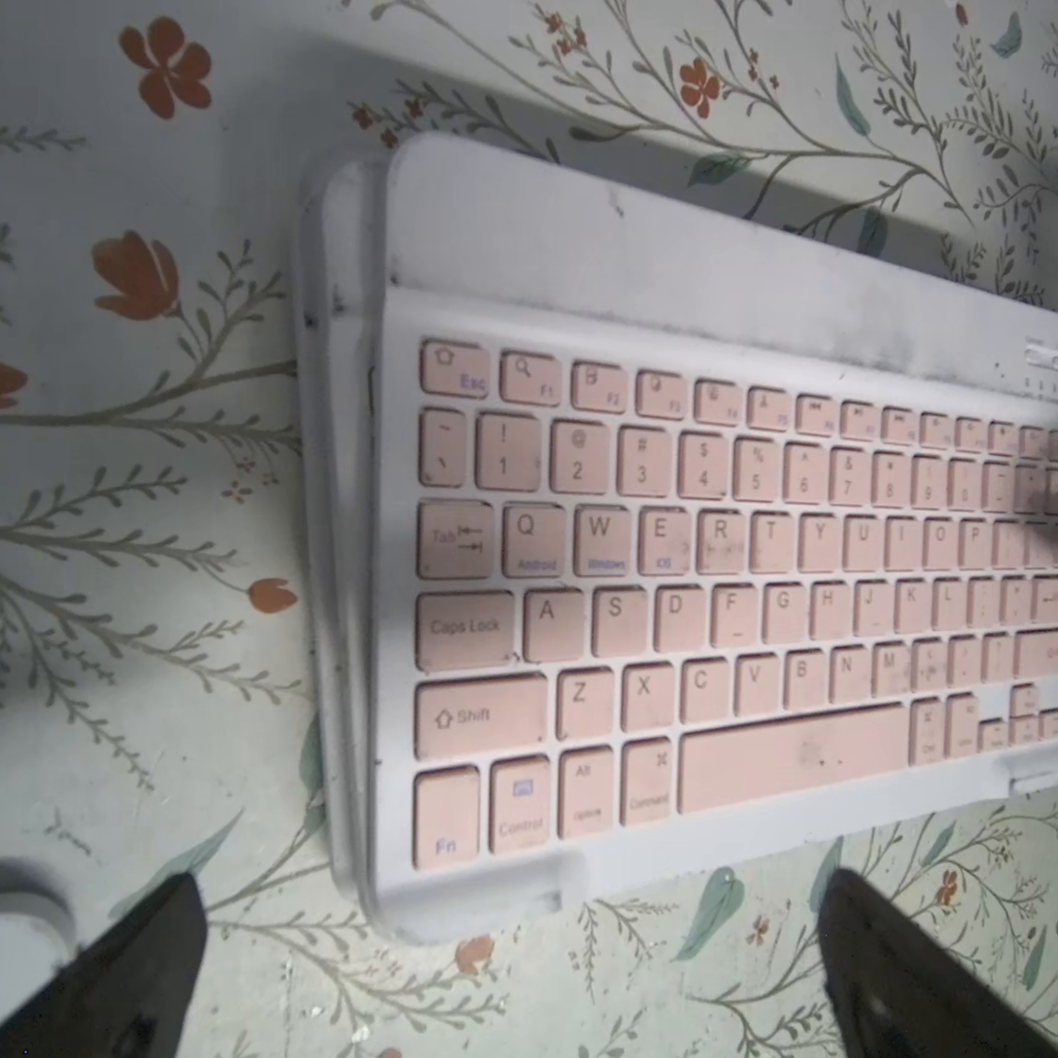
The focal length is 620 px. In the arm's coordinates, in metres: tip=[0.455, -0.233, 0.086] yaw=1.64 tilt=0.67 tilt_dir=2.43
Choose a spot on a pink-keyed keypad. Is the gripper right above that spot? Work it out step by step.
Pink-keyed keypad: at (739, 578)
Spot straight below the gripper: (433, 825)
Offset right in the image ≈ 0.076 m
Offset up in the image ≈ 0.043 m
Image right, in the arm's axes = (cos(yaw), sin(yaw)) = (cos(1.64), sin(1.64)) = (-0.069, 0.998)
Image up, in the arm's axes = (-sin(yaw), cos(yaw)) = (-0.998, -0.069)
Move = offset right · image right + offset up · image up = 0.076 · (-0.069, 0.998) + 0.043 · (-0.998, -0.069) = (-0.048, 0.073) m
New position = tip + move = (0.455, -0.233) + (-0.048, 0.073) = (0.407, -0.160) m
Distance to move = √((-0.048)² + 0.073²) = 0.087 m
Lined up (within 0.02 m)? 0.087 ≥ 0.02, so no
